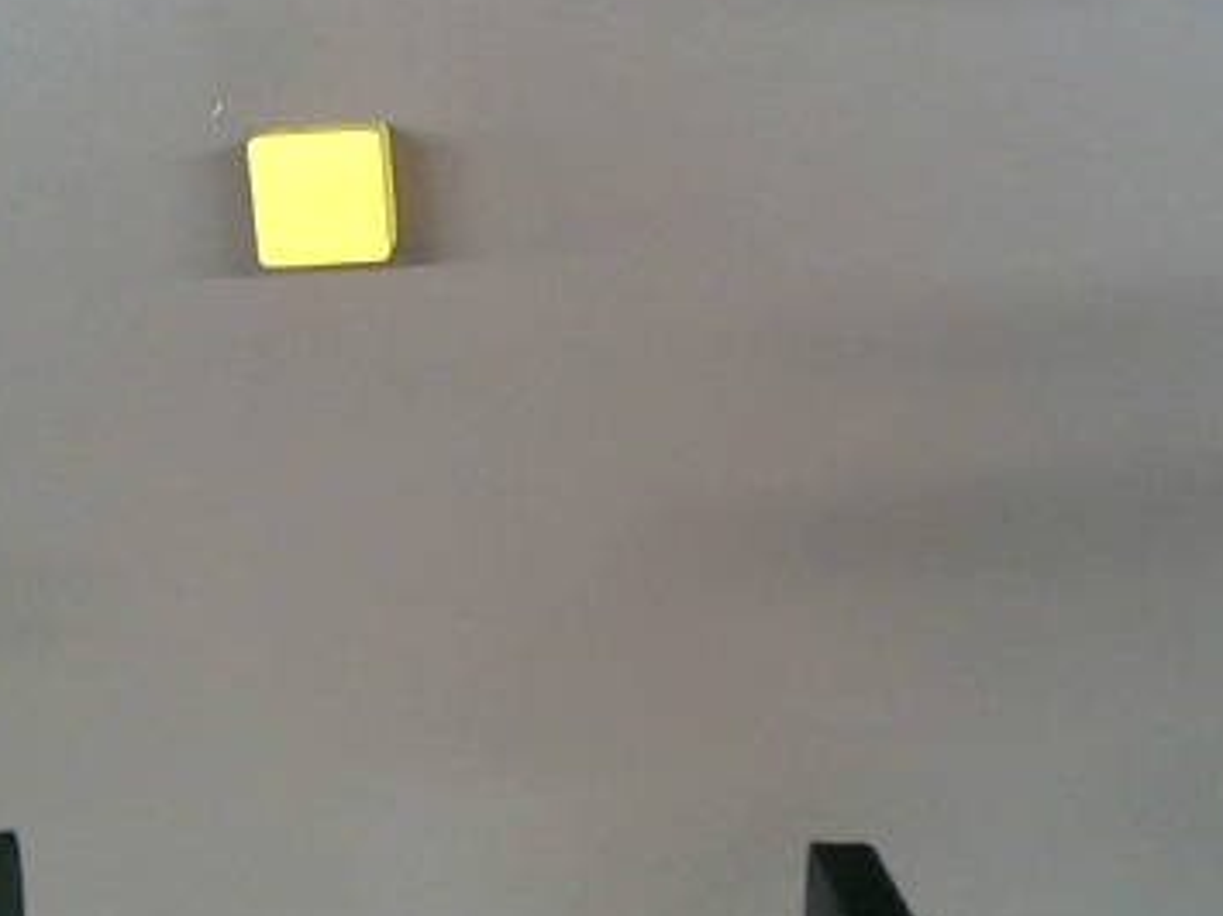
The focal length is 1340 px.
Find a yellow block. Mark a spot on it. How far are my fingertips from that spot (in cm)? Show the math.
Where the fingertips would meet: at (427, 876), depth: about 16.4 cm
Yellow block: at (325, 211), depth: about 50.1 cm
Ahead = object depth - fingertip depth = 50.1 - 16.4 = 33.7 cm
Right of the fingertips: about -6.0 cm
Down from the fingertips: about -12.7 cm
Total distance = sqrt(ahead^2 + right^2 + down^2) = sqrt(33.7^2 + (-6.0)^2 + (-12.7)^2) = 36.5 cm
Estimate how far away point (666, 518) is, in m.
0.586
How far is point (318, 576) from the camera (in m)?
0.590
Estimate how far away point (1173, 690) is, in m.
0.610
